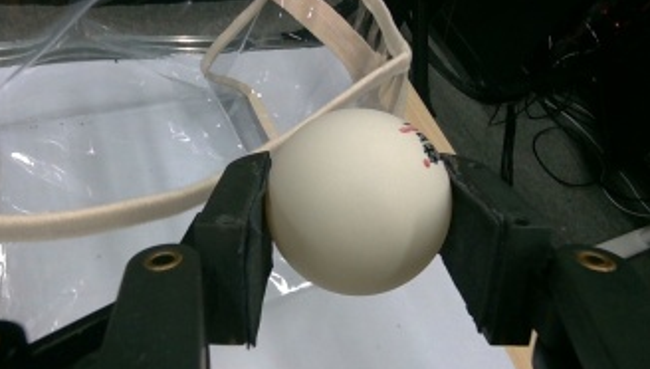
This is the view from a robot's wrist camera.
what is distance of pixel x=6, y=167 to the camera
0.326 m

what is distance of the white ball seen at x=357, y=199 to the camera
0.080 m

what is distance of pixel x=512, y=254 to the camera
0.072 m

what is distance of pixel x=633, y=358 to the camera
0.051 m

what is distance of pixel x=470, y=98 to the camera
1.585 m

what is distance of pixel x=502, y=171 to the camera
1.419 m

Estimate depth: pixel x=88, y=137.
0.358 m

